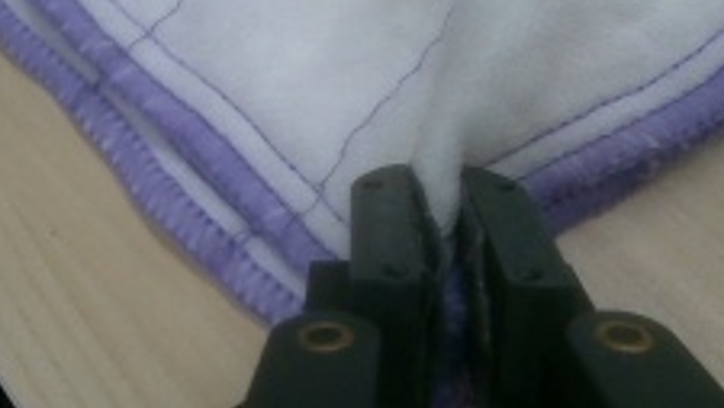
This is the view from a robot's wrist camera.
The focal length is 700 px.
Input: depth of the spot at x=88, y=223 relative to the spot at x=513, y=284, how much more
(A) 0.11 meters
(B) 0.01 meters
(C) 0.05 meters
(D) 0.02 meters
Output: (C) 0.05 meters
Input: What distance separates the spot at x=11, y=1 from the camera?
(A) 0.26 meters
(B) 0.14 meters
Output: (B) 0.14 meters
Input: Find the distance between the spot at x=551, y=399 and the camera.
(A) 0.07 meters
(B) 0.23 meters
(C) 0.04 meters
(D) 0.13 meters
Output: (A) 0.07 meters
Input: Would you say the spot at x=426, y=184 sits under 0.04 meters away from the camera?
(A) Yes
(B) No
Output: (B) No
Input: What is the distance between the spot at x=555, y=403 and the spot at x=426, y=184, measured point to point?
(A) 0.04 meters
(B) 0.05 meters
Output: (A) 0.04 meters
